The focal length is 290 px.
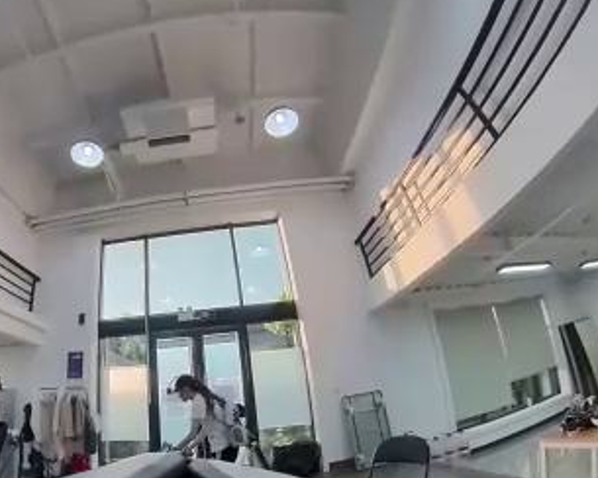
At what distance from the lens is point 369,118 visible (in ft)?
15.14

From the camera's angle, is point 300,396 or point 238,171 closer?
point 300,396

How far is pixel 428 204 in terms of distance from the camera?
383.2 cm

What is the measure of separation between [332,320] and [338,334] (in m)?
0.23

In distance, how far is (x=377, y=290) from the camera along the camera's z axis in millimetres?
4548

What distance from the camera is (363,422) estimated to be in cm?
385.0

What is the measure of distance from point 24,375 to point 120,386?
1.70 metres

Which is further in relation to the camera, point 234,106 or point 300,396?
point 234,106

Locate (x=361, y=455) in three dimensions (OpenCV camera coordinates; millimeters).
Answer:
(1072, 2852, 3550)

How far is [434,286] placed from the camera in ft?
17.15

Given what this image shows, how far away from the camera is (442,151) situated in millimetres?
3442

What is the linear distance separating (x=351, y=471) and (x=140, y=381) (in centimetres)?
344.2

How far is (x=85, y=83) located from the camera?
3.66 meters

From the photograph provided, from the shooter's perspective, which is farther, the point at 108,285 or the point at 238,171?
the point at 238,171

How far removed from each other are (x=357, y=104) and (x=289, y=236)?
7.558 ft

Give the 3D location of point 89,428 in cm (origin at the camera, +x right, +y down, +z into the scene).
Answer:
(-271.3, 252.4, 273.9)

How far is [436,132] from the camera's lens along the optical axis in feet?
11.31

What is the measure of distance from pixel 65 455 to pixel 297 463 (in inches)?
128.26

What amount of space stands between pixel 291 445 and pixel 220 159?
5072mm

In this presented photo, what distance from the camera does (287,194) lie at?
5592 millimetres

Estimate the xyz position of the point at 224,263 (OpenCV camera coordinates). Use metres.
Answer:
(-1.257, 0.399, 5.027)
